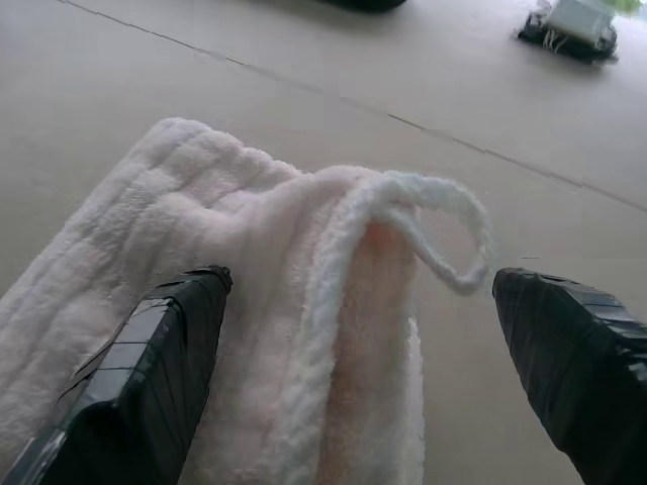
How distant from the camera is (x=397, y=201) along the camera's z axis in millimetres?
90

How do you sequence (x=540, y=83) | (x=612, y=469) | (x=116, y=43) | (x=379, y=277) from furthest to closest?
(x=540, y=83) > (x=116, y=43) > (x=379, y=277) > (x=612, y=469)

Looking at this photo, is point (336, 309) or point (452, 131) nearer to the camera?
point (336, 309)

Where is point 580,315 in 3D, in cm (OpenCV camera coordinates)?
(4.5, 1.2, 6.9)

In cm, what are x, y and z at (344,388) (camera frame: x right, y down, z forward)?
(0.6, 3.1, 8.6)

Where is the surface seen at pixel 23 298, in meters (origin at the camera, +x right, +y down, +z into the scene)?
(-0.069, 0.013, 0.094)

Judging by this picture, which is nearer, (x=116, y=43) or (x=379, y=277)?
(x=379, y=277)

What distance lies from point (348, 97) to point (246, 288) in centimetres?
19.3

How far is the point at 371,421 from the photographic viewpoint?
83 mm

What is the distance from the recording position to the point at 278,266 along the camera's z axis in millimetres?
100

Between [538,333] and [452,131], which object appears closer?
[538,333]

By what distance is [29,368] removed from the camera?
0.302 feet

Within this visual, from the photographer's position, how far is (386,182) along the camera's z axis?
8.9 cm

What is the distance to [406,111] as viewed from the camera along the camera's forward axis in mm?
260

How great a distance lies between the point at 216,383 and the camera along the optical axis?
0.088 metres

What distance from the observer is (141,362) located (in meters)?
0.060

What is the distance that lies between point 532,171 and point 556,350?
20.6cm

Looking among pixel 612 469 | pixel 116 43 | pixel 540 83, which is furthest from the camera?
pixel 540 83

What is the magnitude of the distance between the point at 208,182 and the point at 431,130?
175 millimetres

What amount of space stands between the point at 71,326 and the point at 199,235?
3.5 cm

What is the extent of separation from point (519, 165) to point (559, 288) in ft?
0.651

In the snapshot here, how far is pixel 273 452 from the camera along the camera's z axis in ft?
0.238

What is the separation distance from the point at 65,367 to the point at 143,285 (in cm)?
2.4
